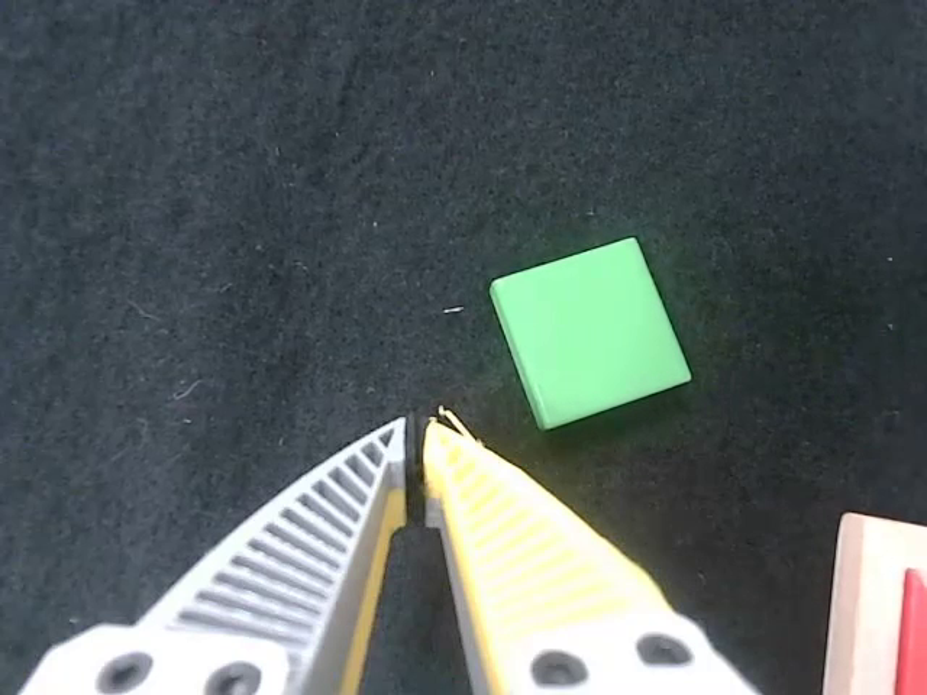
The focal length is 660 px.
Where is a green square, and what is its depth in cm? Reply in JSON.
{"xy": [590, 333], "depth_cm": 14.5}
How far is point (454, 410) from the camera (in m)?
0.149
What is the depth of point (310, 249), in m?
0.153
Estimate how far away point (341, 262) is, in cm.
15.3
